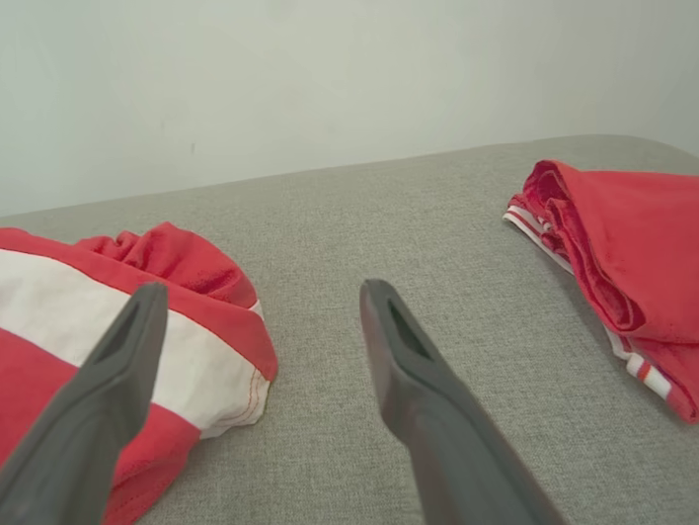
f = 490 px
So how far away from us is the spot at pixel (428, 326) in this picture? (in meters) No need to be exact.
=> It's about 0.26 m away.
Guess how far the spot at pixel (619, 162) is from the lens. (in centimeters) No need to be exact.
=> Close to 44 cm.
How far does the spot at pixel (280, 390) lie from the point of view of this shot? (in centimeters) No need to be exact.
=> Close to 23 cm.
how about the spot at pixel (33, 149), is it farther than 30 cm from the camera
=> yes
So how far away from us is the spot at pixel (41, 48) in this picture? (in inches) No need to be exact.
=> Around 21 in.
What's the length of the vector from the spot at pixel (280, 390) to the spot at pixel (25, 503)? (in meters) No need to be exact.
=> Roughly 0.18 m.
